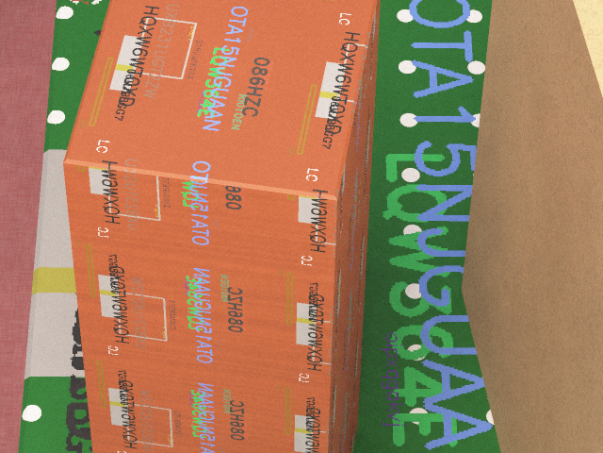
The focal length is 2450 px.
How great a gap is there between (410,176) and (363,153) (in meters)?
0.211

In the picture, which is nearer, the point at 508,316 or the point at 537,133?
the point at 537,133

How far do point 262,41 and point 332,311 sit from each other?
0.071 m

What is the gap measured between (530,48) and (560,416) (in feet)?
0.343

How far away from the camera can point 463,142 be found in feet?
2.862

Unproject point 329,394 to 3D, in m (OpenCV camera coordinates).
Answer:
(0.007, 0.045, 0.652)

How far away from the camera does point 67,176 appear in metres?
0.597

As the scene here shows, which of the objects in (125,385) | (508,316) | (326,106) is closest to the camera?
(326,106)

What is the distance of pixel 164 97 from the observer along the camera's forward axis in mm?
605

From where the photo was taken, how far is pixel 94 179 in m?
0.596

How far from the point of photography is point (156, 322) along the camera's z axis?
639 millimetres

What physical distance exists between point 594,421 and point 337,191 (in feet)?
0.358

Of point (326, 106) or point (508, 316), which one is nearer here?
point (326, 106)

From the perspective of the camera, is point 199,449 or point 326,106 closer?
point 326,106

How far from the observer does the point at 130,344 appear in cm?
64.9

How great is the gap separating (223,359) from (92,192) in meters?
0.071

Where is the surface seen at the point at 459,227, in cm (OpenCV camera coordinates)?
(5.5, 0.0, 84.9)

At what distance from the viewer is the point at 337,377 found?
67.3 centimetres

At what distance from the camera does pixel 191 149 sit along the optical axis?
595 mm

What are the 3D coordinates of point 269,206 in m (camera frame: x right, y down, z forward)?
(-0.008, -0.005, 0.593)

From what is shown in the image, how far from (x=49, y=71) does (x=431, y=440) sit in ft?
4.121

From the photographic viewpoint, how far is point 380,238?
846 millimetres

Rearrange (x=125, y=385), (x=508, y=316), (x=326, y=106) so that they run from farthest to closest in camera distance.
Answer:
(x=508, y=316) > (x=125, y=385) > (x=326, y=106)
